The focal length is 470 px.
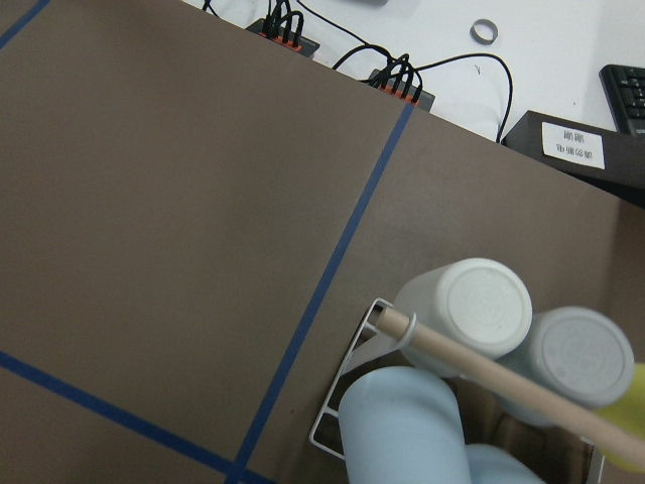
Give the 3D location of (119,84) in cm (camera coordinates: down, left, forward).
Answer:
(-15.6, 20.4, 46.5)

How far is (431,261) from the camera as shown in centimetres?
44.5

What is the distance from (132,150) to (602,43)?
29.11 inches

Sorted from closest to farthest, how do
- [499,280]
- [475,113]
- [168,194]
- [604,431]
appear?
[604,431], [499,280], [168,194], [475,113]

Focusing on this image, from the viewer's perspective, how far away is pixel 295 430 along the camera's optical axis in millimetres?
371

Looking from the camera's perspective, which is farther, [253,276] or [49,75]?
[49,75]

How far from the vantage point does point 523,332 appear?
10.26 inches

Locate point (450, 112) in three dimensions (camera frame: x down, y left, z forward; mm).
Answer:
(-178, -177, 648)

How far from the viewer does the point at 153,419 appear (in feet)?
1.18

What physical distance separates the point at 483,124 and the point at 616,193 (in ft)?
0.62

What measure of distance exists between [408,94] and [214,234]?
0.33 m

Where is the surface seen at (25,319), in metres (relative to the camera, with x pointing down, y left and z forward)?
(0.063, 0.238, 0.371)

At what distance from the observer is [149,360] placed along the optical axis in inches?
14.72

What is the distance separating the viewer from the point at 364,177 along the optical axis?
0.47 m

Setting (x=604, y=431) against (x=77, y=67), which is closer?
(x=604, y=431)

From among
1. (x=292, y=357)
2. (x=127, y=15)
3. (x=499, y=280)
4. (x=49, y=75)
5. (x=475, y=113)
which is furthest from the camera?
(x=475, y=113)

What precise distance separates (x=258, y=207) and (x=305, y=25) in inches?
14.00

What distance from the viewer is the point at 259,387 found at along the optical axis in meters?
0.38

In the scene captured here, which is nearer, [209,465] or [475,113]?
[209,465]

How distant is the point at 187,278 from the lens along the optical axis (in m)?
0.40

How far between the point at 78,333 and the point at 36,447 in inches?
3.35

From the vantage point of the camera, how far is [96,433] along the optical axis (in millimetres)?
349

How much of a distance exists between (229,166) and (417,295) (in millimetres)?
241
